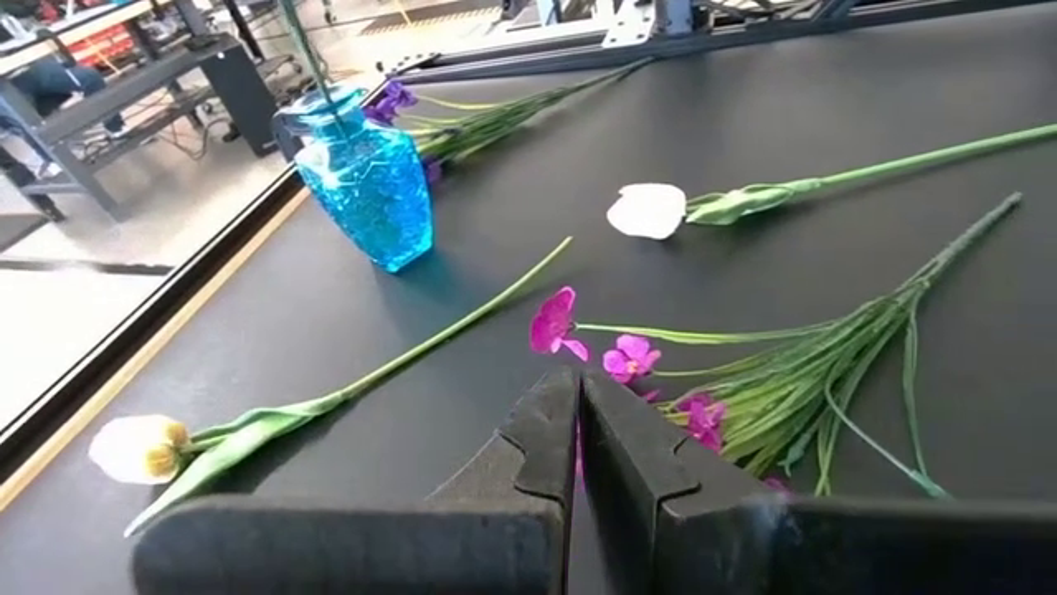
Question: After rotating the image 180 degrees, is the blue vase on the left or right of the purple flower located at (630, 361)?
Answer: right

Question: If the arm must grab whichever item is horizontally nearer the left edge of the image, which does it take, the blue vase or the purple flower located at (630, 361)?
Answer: the blue vase

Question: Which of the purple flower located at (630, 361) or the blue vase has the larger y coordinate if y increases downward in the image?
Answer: the purple flower

